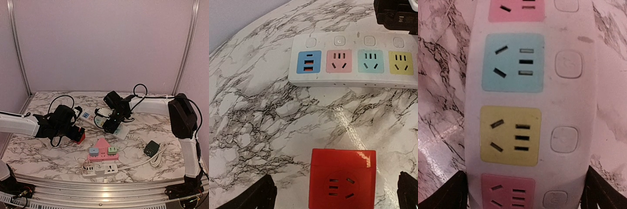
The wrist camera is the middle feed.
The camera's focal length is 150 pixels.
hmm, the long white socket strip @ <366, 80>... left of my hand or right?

right

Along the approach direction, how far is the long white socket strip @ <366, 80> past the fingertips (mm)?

117

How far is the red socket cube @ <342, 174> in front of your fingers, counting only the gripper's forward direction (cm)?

2.0

